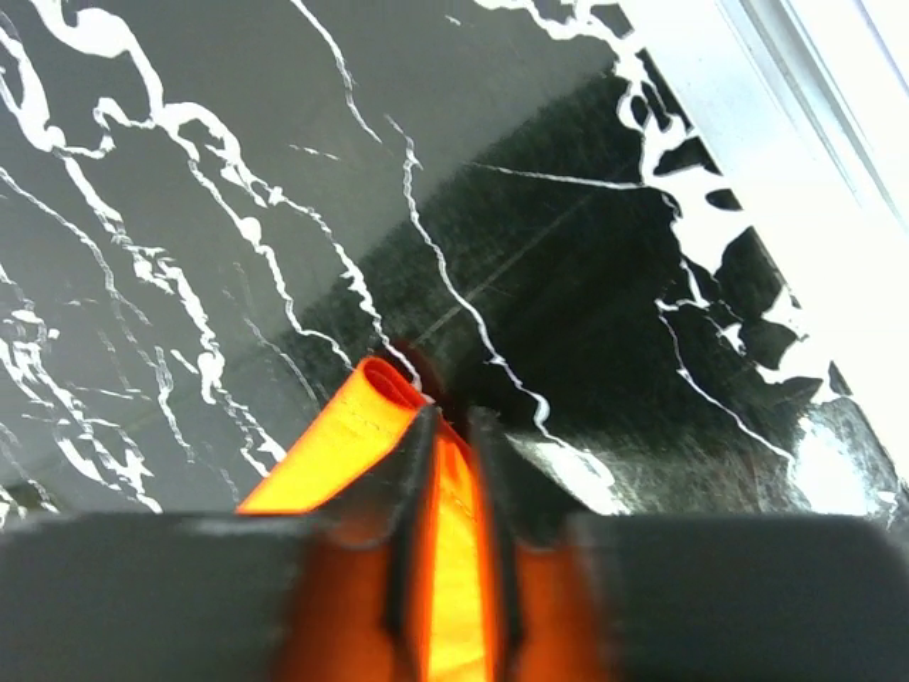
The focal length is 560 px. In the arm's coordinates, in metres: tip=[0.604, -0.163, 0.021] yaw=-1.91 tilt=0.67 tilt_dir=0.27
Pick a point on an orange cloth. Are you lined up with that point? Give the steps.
Orange cloth: at (374, 408)
Spot straight below the gripper: (462, 410)
Gap right in the image ≈ -0.022 m
Gap up in the image ≈ 0.001 m
Image right, in the arm's axes = (cos(yaw), sin(yaw)) = (cos(-1.91), sin(-1.91)) = (-0.333, -0.943)
Image up, in the arm's axes = (-sin(yaw), cos(yaw)) = (0.943, -0.333)
Move = gap right × image right + gap up × image up = -0.022 × (-0.333, -0.943) + 0.001 × (0.943, -0.333) = (0.008, 0.020) m
Goal = tip + move = (0.604, -0.163) + (0.008, 0.020) = (0.612, -0.143) m
Distance to move = √(0.008² + 0.020²) = 0.022 m
Lined up (within 0.02 m)? 0.022 ≥ 0.02, so no
